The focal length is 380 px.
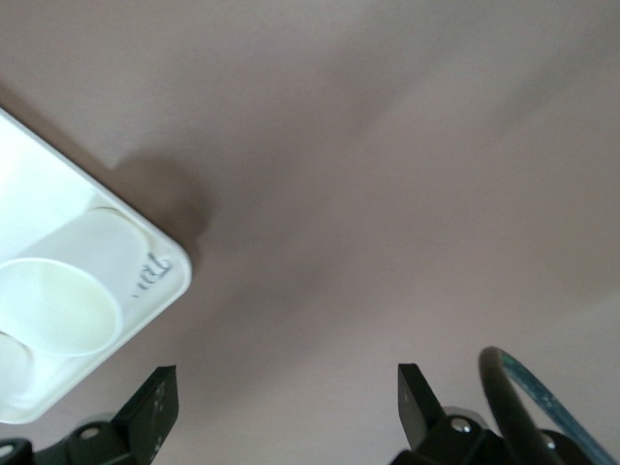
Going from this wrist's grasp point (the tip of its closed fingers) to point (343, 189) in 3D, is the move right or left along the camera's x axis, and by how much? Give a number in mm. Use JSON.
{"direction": "right", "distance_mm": 34}

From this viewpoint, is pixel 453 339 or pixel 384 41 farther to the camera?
pixel 453 339

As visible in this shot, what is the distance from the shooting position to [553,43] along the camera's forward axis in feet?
0.761

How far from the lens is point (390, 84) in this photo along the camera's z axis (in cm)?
24.3

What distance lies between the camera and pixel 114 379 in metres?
0.379

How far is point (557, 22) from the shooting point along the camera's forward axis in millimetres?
226

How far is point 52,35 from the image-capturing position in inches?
8.83

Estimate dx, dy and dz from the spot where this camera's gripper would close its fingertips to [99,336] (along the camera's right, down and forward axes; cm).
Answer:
(-12.5, 0.6, 7.4)

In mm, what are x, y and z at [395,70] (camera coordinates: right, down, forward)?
(53, -105, 238)

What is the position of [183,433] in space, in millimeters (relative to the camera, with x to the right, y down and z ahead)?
(-147, 229, 426)

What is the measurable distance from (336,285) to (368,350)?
0.087 m

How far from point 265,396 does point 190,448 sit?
5.20 inches

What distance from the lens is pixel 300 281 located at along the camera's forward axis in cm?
32.2

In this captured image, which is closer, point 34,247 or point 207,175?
point 34,247

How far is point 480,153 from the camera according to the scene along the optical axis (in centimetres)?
26.7

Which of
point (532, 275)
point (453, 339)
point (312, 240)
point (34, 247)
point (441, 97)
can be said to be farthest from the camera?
point (453, 339)

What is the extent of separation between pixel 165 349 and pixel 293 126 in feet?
0.813

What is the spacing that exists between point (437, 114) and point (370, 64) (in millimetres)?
57

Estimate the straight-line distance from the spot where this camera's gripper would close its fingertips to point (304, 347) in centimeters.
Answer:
20.4

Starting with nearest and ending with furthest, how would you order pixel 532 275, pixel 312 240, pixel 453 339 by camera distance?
pixel 312 240 < pixel 532 275 < pixel 453 339

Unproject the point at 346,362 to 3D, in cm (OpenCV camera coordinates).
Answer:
(3.4, 12.9, 37.3)

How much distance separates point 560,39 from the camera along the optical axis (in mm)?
231

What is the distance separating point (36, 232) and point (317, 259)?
22.0cm

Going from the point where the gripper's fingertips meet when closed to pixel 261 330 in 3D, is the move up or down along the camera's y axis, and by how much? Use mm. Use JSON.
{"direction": "down", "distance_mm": 31}

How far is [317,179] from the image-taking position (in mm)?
275

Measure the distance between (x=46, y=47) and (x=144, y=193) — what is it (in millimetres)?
105

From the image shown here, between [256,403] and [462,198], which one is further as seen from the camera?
[256,403]
